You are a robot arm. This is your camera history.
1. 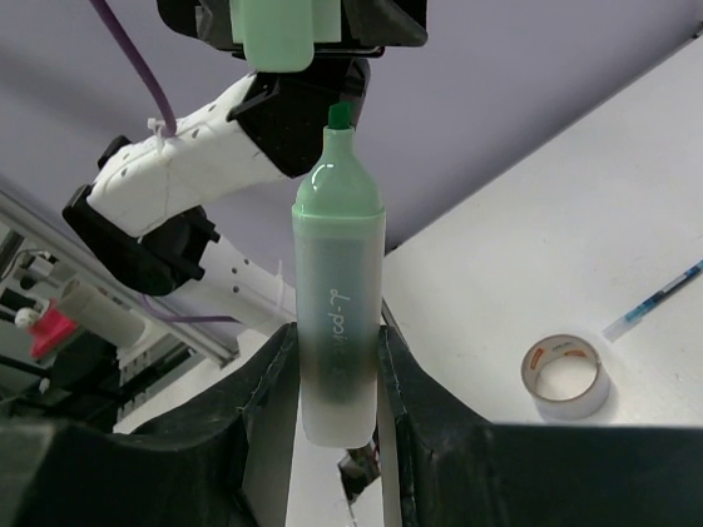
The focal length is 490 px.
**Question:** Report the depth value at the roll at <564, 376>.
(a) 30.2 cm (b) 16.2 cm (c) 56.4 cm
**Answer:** c

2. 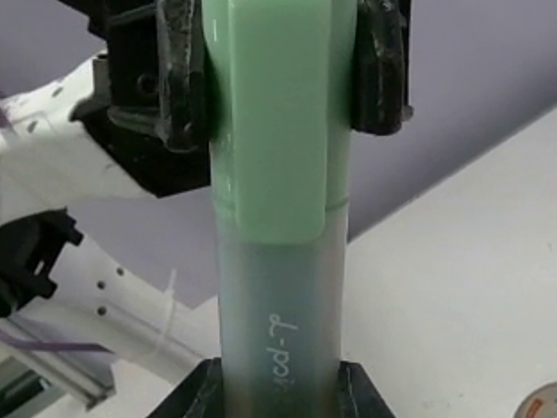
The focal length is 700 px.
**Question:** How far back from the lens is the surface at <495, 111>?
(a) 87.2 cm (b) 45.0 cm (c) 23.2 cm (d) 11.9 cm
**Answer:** a

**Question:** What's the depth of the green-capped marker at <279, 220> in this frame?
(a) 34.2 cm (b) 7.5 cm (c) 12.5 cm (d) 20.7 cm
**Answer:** c

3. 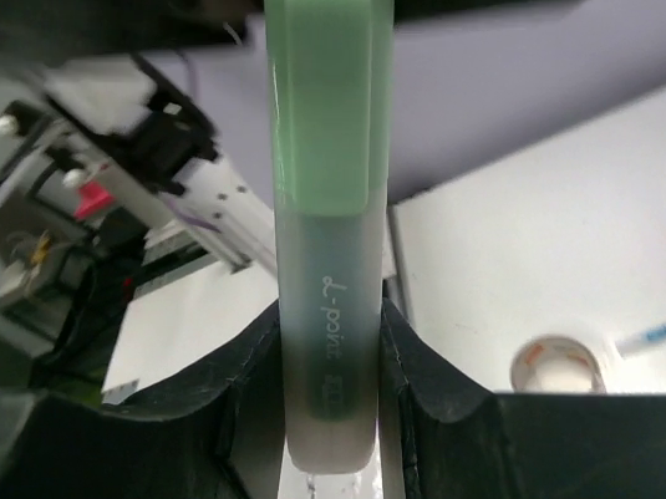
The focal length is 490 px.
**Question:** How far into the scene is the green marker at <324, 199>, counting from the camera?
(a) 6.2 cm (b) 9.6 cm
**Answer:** b

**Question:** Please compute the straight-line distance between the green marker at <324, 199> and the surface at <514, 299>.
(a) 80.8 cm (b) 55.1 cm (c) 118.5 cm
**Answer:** b

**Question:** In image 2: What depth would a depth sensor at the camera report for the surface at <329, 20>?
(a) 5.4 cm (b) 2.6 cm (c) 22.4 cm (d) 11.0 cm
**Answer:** d

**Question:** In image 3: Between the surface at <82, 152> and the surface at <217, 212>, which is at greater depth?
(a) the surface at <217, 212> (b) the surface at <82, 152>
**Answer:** b

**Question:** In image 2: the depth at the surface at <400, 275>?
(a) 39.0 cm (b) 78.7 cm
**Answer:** b

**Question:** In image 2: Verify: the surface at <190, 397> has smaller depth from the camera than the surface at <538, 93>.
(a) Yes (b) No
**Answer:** a

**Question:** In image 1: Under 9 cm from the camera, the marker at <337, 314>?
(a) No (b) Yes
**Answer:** a

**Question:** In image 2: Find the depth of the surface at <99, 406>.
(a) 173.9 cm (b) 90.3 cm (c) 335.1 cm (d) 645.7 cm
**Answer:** b

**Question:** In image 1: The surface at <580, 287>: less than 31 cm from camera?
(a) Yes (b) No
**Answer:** b

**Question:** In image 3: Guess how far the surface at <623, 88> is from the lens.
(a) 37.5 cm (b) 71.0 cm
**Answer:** b

